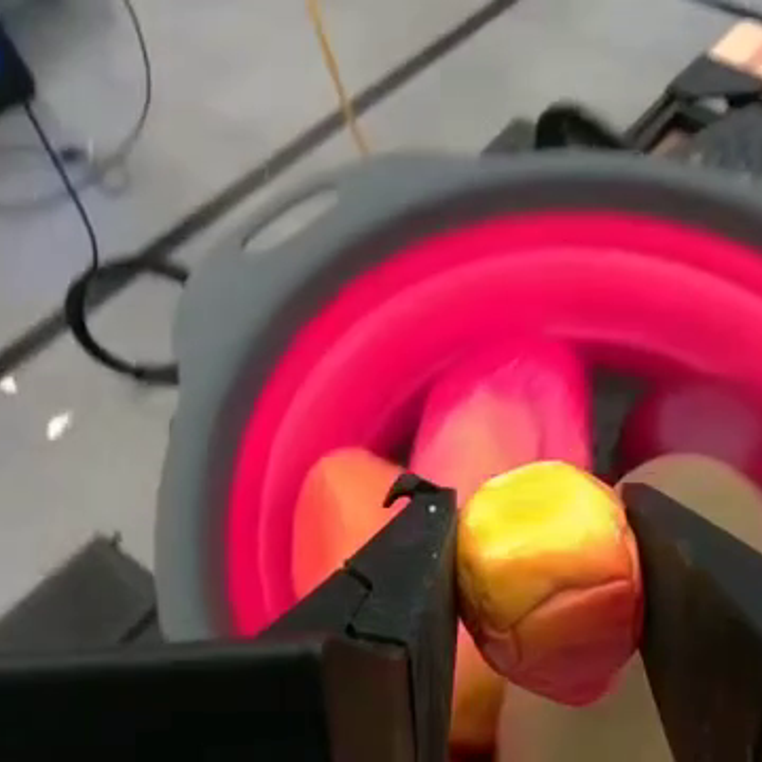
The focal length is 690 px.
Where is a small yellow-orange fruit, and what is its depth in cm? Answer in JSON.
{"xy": [547, 553], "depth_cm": 8.4}
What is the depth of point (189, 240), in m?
1.674
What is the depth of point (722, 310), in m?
0.210
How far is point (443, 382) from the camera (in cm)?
20.3
